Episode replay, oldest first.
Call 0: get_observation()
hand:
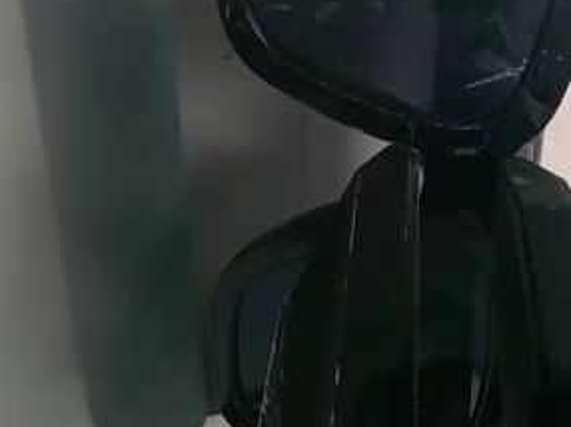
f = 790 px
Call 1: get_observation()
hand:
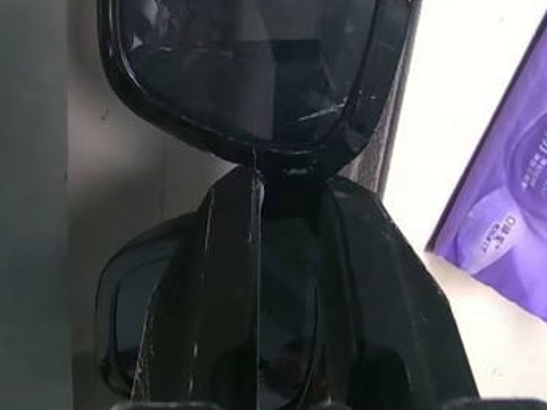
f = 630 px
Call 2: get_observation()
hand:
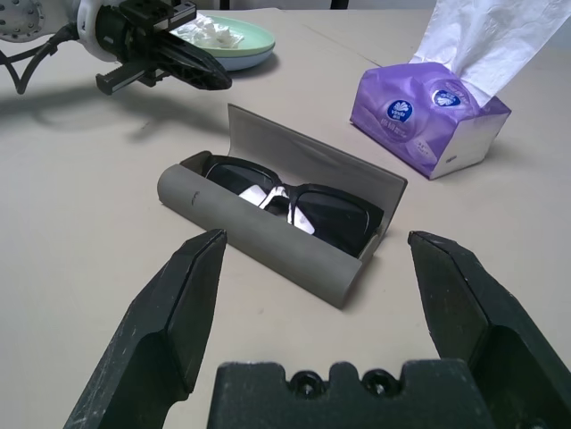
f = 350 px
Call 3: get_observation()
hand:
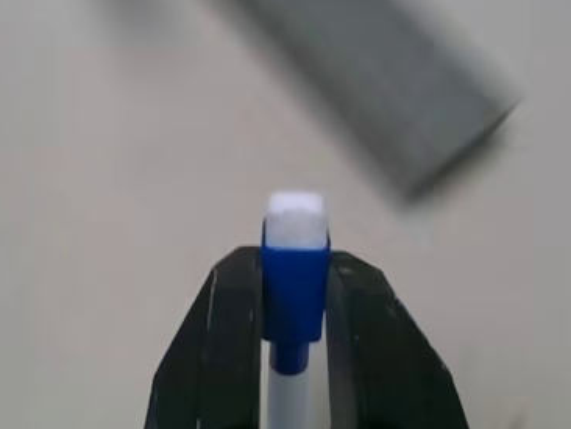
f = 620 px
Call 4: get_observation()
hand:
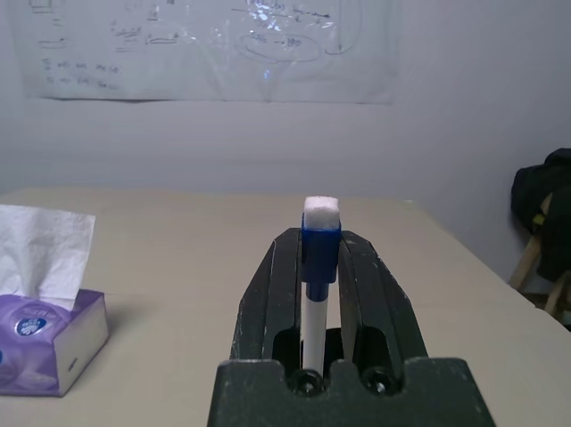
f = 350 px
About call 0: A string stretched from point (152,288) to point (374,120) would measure 6.1 centimeters.
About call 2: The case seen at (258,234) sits 22.5 centimeters from the camera.
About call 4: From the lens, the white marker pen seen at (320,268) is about 12.6 centimeters away.
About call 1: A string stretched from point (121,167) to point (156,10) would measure 5.9 centimeters.
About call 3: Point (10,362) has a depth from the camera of 20.7 centimeters.
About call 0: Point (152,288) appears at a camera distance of 15.5 centimeters.
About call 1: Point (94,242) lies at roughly 16.3 centimeters from the camera.
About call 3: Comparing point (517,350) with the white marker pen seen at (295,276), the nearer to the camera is the white marker pen seen at (295,276).
